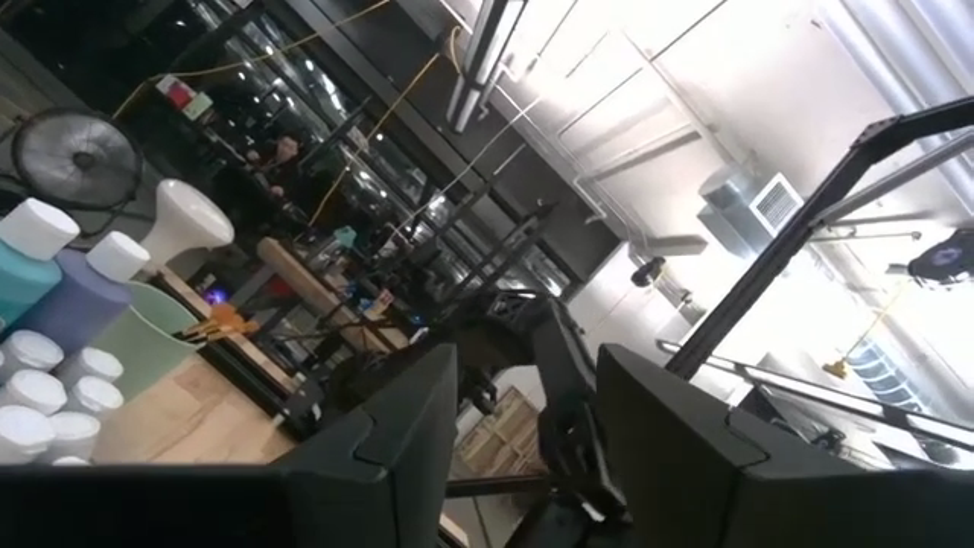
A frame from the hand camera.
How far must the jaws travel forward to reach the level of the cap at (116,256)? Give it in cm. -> Around 19.8 centimeters to go.
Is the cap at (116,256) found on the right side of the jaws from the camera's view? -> No
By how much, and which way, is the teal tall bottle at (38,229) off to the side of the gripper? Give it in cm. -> For the teal tall bottle at (38,229): 25.3 centimeters left.
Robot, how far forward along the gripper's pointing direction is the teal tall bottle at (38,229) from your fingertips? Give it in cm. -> 15.8 centimeters in the pointing direction.
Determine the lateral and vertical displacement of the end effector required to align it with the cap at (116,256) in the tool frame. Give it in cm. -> In the gripper's frame, pointing the fingers straight at the cap at (116,256) calls for a shift of 24.8 centimeters left and 3.7 centimeters down.
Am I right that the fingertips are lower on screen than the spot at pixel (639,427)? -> No.
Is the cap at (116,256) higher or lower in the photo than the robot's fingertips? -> In the photo, the cap at (116,256) appears higher than the robot's fingertips.
